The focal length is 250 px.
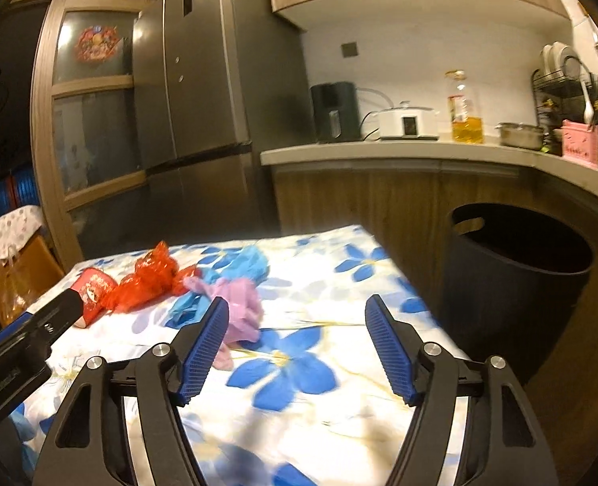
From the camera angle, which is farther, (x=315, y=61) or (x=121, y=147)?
(x=315, y=61)

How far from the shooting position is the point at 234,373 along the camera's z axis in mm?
180

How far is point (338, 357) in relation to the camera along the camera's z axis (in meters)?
0.19

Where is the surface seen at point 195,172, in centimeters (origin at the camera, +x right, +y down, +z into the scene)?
(-42.6, -29.0, 92.1)

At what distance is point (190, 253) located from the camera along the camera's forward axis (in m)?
0.43

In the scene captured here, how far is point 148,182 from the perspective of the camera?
1127mm

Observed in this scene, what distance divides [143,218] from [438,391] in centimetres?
147.7

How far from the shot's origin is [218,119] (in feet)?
2.52

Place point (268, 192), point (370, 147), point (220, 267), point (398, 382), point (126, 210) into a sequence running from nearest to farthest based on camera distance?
point (398, 382)
point (220, 267)
point (370, 147)
point (268, 192)
point (126, 210)

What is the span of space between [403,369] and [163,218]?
1.34 m

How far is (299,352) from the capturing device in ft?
0.67

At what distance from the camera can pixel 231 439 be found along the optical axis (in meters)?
0.12

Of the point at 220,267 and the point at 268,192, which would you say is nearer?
the point at 220,267

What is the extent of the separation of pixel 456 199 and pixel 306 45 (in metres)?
1.20

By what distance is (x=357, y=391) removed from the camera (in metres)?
0.16

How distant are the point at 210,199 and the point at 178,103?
446mm

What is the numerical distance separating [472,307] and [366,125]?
3.736ft

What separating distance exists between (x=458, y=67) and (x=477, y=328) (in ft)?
4.35

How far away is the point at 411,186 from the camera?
2.356 feet

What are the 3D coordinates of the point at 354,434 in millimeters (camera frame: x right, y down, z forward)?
(37, 128, 124)

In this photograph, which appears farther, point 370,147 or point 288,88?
point 288,88

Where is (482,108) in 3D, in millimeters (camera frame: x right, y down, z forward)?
(942, -683, 852)

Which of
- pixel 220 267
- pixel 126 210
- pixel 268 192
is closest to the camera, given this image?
pixel 220 267
